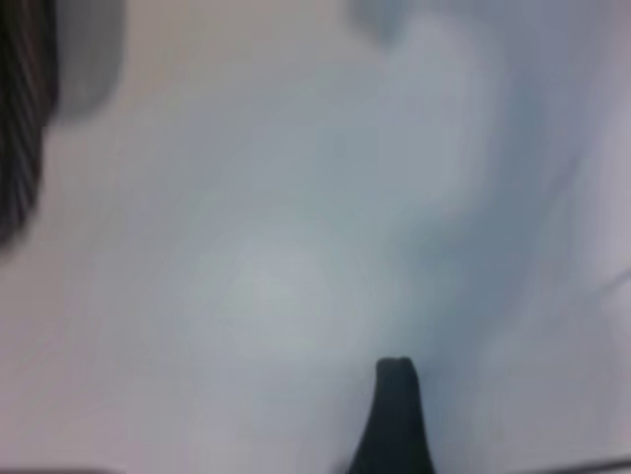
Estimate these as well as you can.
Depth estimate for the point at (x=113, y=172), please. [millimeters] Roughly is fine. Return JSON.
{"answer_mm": 301}
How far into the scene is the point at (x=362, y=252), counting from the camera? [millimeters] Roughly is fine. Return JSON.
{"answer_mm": 312}
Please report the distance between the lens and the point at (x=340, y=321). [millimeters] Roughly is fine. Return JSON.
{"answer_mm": 320}
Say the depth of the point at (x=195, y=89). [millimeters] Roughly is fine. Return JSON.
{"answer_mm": 292}
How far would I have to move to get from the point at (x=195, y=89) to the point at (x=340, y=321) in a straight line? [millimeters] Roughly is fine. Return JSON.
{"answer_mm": 165}
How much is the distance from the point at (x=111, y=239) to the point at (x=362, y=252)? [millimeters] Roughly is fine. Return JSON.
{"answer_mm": 153}
